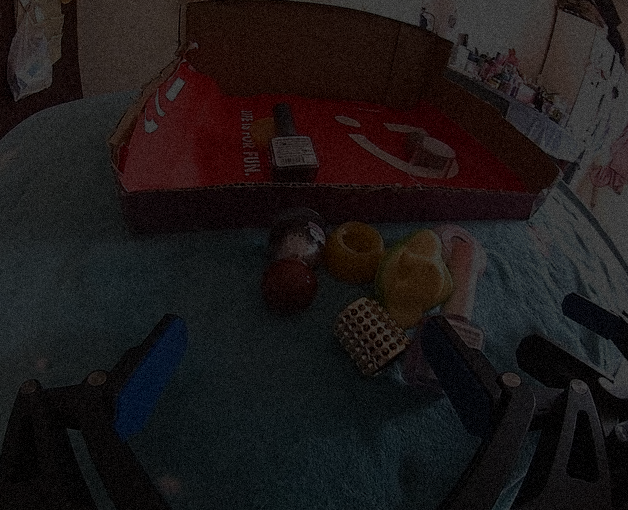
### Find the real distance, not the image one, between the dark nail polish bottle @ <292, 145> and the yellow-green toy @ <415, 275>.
~12.9 centimeters

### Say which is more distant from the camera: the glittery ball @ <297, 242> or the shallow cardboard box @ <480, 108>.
The farther one is the shallow cardboard box.

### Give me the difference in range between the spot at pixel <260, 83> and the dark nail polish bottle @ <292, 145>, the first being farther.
By about 12.5 centimeters.

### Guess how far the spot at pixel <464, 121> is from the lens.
Looks like 30.6 centimeters.

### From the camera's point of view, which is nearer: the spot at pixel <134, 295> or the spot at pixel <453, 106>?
The spot at pixel <134, 295>.

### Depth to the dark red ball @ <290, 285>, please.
I'd say 12.4 centimeters.

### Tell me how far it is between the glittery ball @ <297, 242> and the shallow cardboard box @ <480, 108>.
Close to 30.3 centimeters.

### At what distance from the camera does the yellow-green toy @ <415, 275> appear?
About 11.5 centimeters from the camera.

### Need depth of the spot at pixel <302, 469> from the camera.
Depth: 8.8 centimeters.

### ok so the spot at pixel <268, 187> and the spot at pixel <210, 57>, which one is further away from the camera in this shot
The spot at pixel <210, 57>, I'd say.

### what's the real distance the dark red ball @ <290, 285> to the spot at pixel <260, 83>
~30.9 centimeters

